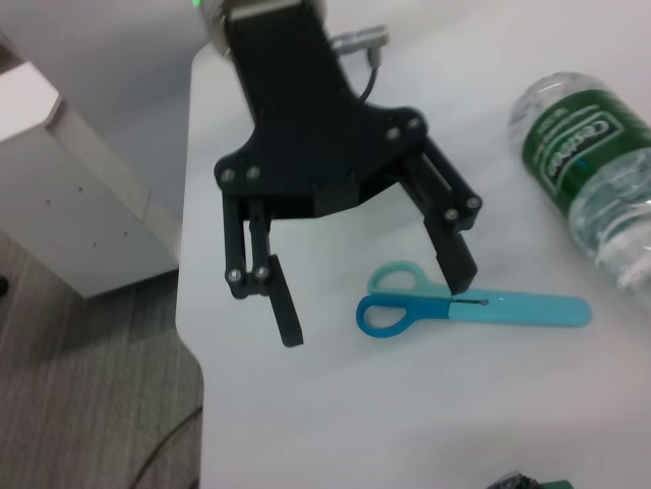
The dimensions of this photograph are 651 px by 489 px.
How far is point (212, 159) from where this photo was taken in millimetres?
534

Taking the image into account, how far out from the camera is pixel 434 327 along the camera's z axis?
33.4 cm

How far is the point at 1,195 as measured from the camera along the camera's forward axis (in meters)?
1.408

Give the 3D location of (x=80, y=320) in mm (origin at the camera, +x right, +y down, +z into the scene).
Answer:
(-706, 209, 1744)

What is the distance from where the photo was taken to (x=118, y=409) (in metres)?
1.471

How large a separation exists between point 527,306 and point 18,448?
5.125ft

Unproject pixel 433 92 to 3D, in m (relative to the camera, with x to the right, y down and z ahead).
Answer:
(0.077, -0.116, 0.466)

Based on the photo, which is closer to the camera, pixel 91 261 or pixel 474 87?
pixel 474 87

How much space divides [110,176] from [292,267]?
1.175m

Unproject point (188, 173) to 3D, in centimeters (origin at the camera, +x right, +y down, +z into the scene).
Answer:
(-12.5, -6.3, 53.6)

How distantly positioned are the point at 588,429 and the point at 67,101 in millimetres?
658

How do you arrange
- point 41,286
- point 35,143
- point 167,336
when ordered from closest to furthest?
point 35,143 → point 167,336 → point 41,286

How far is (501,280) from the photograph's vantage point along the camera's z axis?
1.101 ft

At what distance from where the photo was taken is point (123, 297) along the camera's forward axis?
172.0 centimetres

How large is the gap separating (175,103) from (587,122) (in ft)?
1.787

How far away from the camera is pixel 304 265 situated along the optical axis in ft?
1.329

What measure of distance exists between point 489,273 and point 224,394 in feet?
0.552

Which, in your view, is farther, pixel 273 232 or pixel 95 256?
pixel 95 256

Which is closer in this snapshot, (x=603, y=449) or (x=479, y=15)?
(x=603, y=449)

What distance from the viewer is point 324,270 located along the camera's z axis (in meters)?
0.395

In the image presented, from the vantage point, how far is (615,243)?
27.5 cm

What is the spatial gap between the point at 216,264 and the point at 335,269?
9.9 centimetres

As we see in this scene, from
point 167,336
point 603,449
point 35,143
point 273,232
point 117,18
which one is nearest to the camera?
point 603,449
